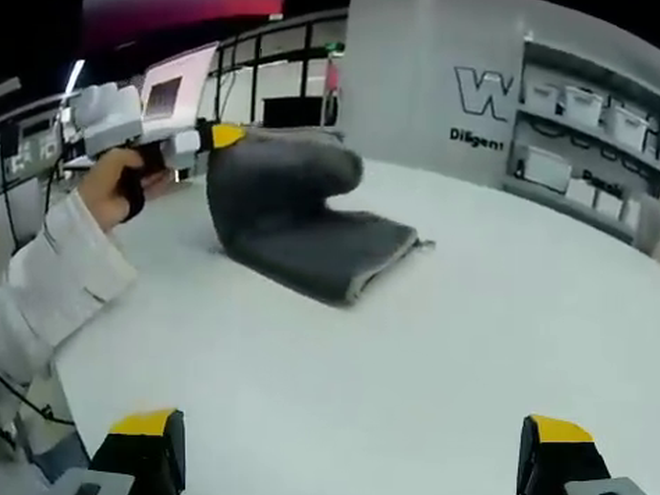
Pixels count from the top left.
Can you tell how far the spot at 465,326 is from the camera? I'd say 9.8 in.
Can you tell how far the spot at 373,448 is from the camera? I'd say 5.5 in.
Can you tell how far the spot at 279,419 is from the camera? I'd say 6.3 in.
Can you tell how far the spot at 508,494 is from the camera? I'd say 3.8 in.
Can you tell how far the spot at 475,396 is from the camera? I'd say 6.7 in.
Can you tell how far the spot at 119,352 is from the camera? I'd say 7.9 in.
